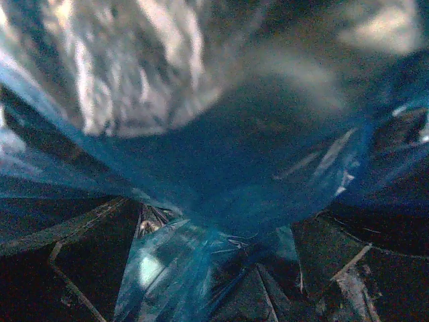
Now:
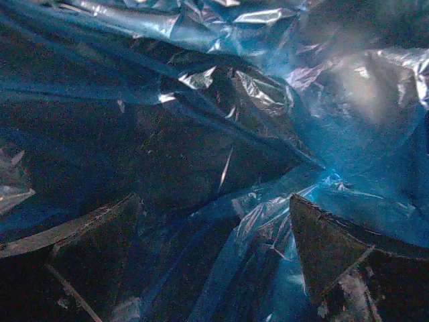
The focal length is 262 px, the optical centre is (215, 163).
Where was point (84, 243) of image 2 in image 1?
on the gripper
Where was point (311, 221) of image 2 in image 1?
on the gripper
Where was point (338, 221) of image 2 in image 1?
on the gripper
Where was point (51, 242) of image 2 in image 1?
on the gripper
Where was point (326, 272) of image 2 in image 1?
on the gripper
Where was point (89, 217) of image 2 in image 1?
on the gripper
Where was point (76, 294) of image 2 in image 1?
on the gripper
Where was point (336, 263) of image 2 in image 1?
on the gripper
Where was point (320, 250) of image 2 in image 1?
on the gripper
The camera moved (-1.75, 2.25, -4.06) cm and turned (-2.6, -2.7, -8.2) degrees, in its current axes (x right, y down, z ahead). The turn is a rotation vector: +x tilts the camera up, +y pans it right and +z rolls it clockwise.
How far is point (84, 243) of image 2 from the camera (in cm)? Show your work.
Same point in image 1: it moves with the camera, so can't triangulate
Depth by eye ≈ 8.9 cm
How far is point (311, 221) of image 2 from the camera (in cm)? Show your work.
Same point in image 1: it moves with the camera, so can't triangulate
Depth by eye ≈ 11.3 cm
